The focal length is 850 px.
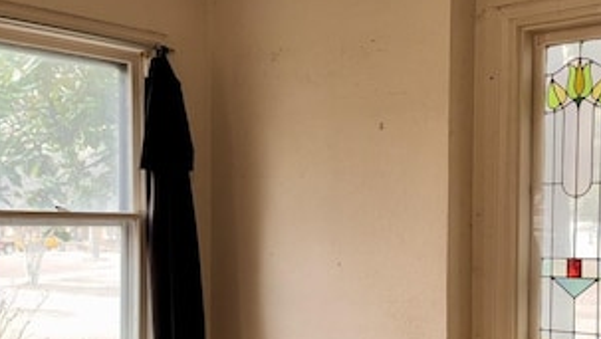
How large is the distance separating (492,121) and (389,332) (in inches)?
35.8

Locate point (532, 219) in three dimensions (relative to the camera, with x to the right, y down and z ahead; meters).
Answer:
(0.88, 0.19, 3.15)

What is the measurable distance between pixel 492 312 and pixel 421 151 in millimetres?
669

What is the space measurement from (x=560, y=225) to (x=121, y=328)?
1901 mm

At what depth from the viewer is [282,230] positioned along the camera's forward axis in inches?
146

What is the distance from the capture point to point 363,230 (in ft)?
11.2

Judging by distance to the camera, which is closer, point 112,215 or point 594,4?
point 594,4

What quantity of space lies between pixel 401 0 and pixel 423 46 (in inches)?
8.4

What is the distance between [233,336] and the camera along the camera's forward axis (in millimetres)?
3863

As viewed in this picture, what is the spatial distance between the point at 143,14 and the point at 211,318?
54.5 inches

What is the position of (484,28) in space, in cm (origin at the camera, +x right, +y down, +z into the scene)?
(70, -53, 324)

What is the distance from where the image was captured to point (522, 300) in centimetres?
313

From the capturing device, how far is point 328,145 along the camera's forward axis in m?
3.55

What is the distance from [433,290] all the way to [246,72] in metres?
1.35

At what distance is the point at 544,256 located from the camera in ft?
10.3

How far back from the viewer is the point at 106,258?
11.9 ft

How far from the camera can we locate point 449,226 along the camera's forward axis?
3.15 m

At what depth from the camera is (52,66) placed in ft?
11.4

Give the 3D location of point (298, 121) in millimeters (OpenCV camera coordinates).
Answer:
(-5, -200, 3668)

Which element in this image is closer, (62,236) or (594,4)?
(594,4)

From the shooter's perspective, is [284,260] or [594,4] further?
[284,260]
